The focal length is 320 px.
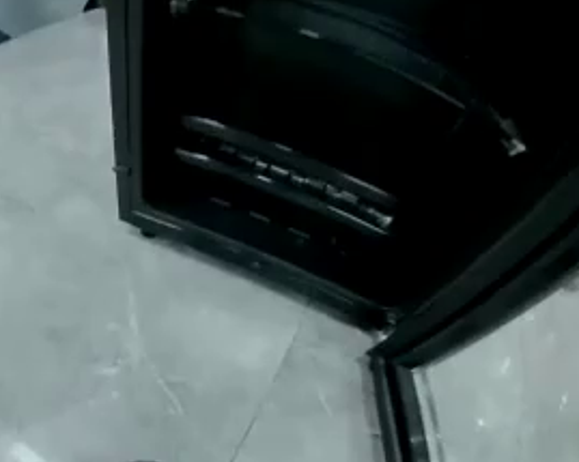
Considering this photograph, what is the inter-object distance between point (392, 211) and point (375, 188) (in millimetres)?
30

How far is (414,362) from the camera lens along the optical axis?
32.7 centimetres

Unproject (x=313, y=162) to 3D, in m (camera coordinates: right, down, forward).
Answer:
(0.024, -0.066, 0.343)

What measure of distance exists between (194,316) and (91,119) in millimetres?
477

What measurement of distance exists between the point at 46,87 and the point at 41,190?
40.9 centimetres

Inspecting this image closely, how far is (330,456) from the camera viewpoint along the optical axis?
0.295 m

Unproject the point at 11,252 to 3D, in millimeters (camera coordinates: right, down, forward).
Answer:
(-342, 4, 316)

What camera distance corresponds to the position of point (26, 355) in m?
0.243

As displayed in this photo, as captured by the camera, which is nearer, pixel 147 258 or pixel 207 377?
pixel 207 377

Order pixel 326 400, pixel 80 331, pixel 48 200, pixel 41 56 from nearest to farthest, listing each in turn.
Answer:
1. pixel 80 331
2. pixel 326 400
3. pixel 48 200
4. pixel 41 56

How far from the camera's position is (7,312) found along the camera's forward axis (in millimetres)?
264

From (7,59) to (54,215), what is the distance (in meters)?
0.781

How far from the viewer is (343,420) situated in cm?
32.7

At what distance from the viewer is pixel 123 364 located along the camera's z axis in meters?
0.279

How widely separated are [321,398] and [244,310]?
132mm

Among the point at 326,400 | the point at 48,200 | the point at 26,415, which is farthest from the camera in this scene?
the point at 48,200

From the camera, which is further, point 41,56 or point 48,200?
point 41,56

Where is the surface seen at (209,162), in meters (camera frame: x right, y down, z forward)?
(-0.081, -0.076, 0.357)

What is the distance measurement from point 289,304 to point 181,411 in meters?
0.185

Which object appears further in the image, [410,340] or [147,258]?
[147,258]

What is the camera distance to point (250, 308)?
14.86 inches

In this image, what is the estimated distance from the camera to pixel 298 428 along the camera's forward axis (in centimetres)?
30.2

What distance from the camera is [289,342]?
36.4 centimetres
